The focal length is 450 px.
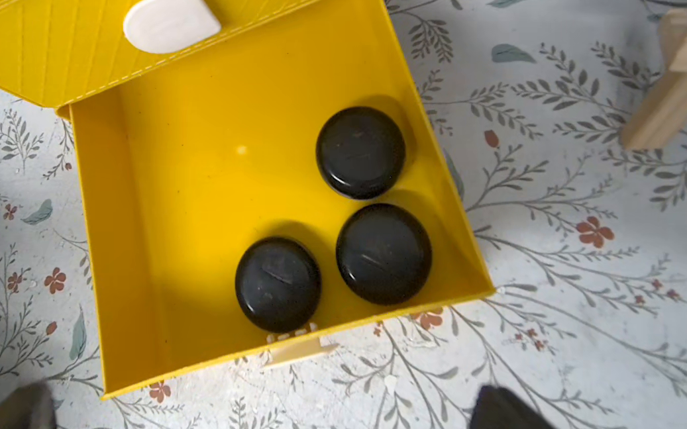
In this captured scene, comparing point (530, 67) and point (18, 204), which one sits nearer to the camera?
point (530, 67)

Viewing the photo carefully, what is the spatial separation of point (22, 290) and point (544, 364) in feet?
1.089

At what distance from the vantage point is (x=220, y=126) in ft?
0.933

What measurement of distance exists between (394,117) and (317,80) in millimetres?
54

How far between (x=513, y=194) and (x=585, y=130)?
0.049m

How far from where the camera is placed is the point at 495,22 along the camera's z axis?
275 millimetres

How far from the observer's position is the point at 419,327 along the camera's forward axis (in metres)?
0.260

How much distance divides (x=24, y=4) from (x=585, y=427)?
302mm

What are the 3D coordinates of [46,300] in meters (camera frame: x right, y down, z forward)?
(-0.210, 0.057, 0.292)

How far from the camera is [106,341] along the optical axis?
0.220 m

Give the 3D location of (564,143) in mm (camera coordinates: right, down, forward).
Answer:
(116, -38, 262)

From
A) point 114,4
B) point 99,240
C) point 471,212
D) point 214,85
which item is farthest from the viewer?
point 214,85

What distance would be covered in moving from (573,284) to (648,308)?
31 millimetres

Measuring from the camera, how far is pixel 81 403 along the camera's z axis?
0.917 feet

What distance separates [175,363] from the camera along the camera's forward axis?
0.269 metres

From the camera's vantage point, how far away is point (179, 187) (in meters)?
0.282

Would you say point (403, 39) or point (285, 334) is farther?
point (403, 39)

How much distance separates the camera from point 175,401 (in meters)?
0.272

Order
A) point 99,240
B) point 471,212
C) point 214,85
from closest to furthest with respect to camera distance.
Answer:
point 99,240
point 471,212
point 214,85

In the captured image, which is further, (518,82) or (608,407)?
(518,82)

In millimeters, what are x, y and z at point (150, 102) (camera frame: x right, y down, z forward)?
(-137, -73, 291)

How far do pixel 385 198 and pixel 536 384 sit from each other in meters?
0.111

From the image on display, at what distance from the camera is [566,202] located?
0.847ft
